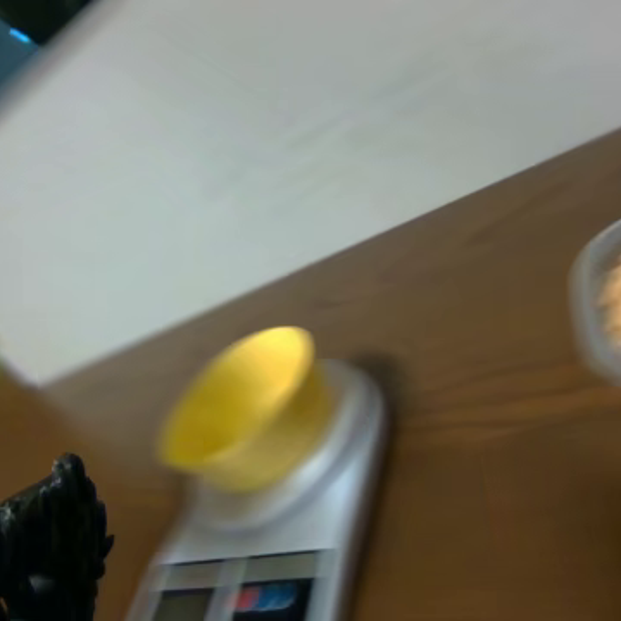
Prompt: How much should the claw move across and up or down to aim at the white scale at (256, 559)? Report lengths in mm.
Response: 66 millimetres left; 207 millimetres down

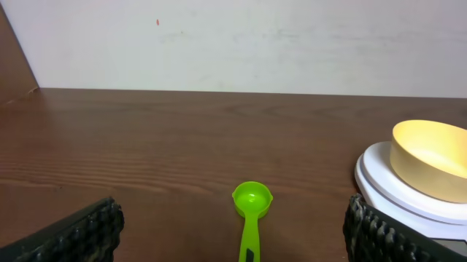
Prompt: How much should the claw move across and up or down to aim at the white scale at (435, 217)? Report lengths in mm.
Response: 218 millimetres right; 125 millimetres down

